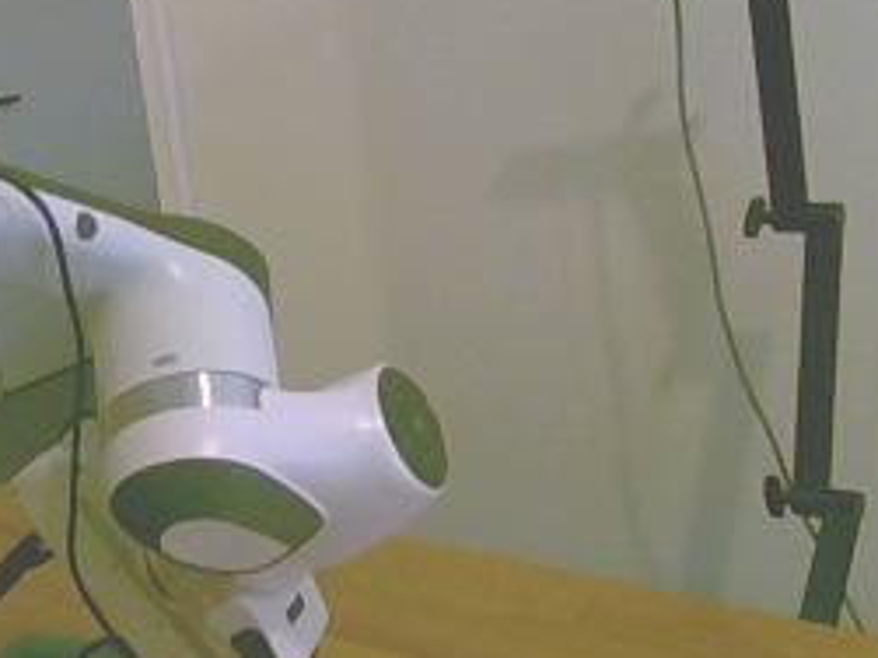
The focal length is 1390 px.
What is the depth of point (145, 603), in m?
0.822
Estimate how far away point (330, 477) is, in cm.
68.1
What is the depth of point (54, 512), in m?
0.825
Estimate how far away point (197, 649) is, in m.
0.821
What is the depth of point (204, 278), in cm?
70.5
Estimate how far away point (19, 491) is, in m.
0.830
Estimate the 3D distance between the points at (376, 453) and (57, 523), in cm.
23.5
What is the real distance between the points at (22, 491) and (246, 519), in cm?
21.7
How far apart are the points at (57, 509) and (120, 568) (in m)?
0.051
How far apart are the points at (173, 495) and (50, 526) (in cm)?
20.4
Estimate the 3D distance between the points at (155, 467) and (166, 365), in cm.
5.3
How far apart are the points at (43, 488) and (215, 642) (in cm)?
13.5
